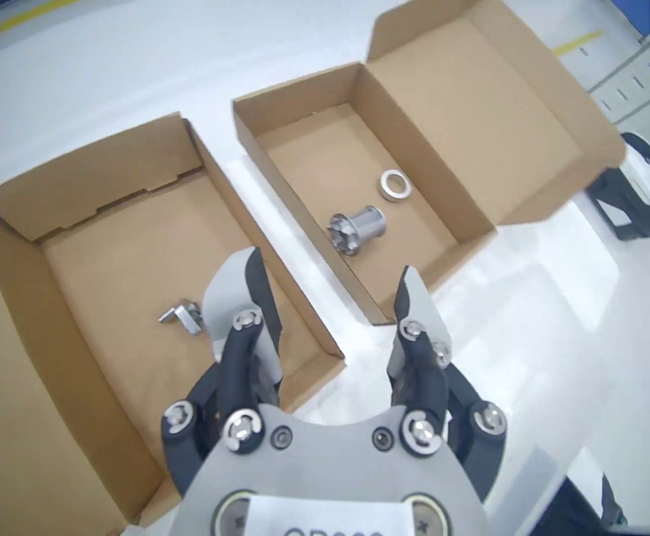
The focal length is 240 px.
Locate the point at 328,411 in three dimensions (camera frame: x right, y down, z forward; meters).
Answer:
(0.008, 0.164, 0.276)

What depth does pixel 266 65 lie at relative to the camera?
380 millimetres

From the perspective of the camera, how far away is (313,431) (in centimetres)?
6.2

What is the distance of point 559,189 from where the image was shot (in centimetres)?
30.9

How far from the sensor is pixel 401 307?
0.355ft

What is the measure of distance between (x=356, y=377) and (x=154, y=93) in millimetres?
476

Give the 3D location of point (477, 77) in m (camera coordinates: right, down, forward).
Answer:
(0.228, -0.281, 0.334)

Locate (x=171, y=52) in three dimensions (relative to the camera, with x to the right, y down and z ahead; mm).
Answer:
(-235, -339, 352)

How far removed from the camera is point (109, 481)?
170mm

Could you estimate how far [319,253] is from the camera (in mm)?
320

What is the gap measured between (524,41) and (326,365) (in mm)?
546

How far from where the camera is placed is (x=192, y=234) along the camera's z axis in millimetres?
285

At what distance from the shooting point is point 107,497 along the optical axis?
16.4cm

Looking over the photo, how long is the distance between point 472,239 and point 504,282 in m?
0.115

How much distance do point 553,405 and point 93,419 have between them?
589mm

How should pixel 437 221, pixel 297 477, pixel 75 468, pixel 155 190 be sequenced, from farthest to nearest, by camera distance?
pixel 437 221 > pixel 155 190 > pixel 75 468 > pixel 297 477

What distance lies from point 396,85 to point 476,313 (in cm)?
35.1

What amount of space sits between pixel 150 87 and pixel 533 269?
67.5 cm

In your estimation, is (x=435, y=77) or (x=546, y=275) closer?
(x=435, y=77)

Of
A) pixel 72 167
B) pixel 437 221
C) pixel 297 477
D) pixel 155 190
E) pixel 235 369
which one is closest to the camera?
pixel 297 477

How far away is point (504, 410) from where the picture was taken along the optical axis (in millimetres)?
336

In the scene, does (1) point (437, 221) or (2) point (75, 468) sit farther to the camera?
(1) point (437, 221)

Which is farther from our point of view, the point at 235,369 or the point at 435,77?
the point at 435,77
